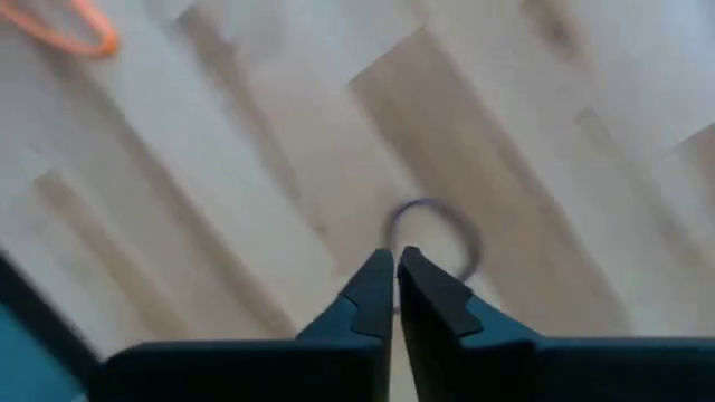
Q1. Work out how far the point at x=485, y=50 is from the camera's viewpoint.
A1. 14.7 cm

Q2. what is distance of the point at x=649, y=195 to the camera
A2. 15.5 cm

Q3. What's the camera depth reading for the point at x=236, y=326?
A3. 17.9 cm

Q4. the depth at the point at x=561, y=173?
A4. 15.6 cm

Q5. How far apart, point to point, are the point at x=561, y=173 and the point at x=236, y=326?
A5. 16.7 cm

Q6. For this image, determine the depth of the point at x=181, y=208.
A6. 16.8 cm

